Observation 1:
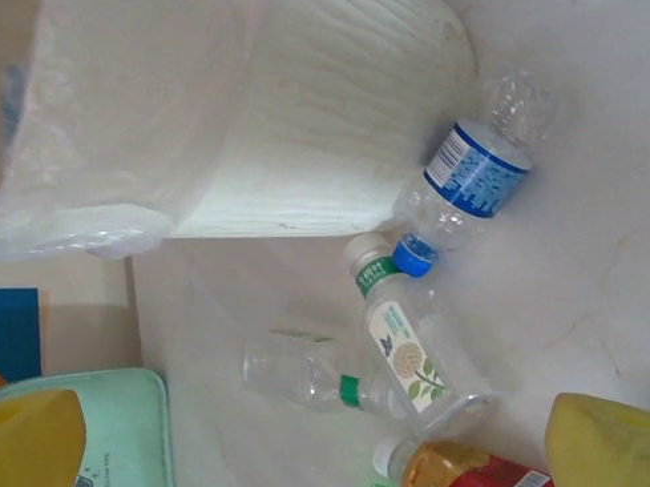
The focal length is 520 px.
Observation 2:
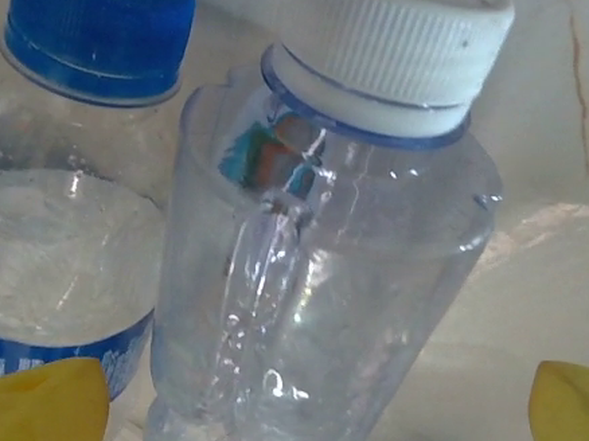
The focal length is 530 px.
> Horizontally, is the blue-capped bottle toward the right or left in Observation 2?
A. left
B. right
A. left
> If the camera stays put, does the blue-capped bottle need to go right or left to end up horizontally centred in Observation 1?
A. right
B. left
B. left
